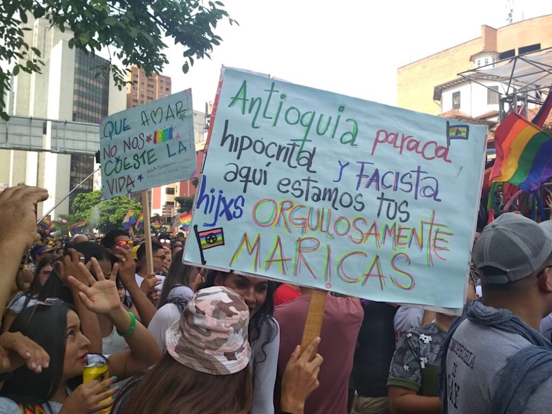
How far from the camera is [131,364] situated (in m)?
2.37

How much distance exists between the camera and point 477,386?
5.46 feet

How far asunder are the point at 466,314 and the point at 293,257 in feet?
2.37

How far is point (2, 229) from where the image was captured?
1624mm

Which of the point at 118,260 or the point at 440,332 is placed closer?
the point at 440,332

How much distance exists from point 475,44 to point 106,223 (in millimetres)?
45251

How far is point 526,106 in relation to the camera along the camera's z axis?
13.8 meters

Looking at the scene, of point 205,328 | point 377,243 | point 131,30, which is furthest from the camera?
point 131,30

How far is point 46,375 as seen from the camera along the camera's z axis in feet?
6.77

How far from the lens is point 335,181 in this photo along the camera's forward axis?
90.7 inches

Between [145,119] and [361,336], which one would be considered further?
[145,119]

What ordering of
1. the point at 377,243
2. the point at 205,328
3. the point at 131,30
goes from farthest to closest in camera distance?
1. the point at 131,30
2. the point at 377,243
3. the point at 205,328

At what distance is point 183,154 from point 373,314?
202 centimetres

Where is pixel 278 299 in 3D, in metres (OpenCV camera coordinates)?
(0.02, 0.73, 4.03)

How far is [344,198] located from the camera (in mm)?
2285

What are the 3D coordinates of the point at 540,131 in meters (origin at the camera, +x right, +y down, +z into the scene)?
(3.43, -0.98, 6.63)

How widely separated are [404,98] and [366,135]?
49.9 metres

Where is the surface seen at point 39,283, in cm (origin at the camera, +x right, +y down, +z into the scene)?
(-187, 60, 404)

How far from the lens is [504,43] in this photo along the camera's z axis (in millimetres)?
45000

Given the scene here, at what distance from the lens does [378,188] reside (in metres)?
2.29

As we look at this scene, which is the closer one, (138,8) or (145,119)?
(145,119)

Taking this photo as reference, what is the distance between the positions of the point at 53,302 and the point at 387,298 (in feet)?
4.88

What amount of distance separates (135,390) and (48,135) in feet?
45.4
